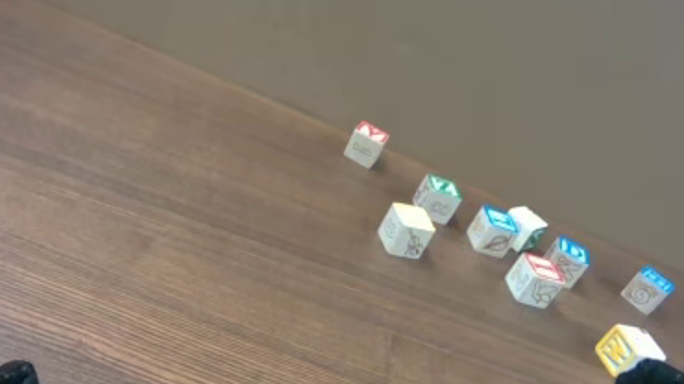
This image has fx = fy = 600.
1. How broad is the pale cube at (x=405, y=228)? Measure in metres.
0.039 metres
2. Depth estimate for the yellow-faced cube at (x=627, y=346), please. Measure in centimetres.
44.6 centimetres
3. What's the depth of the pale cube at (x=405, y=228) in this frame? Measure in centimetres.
45.9 centimetres
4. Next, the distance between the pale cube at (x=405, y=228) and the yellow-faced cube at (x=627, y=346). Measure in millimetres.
187 millimetres
